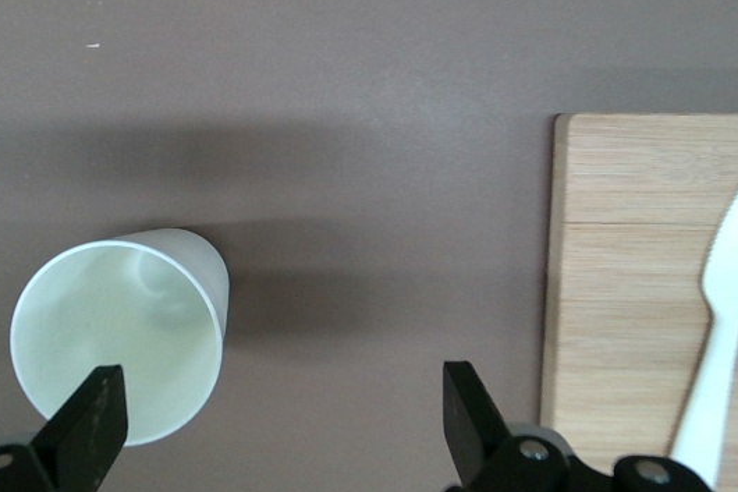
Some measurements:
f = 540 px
[request] gripper has to go right for the cup?
[reply] no
[request] gripper has to go right for the wooden cutting board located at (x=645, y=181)?
[reply] yes
[request] Up-down offset from the TCP line to the wooden cutting board, per the wrist camera? Reply in plain English.
[reply] Roughly 4.6 cm up.
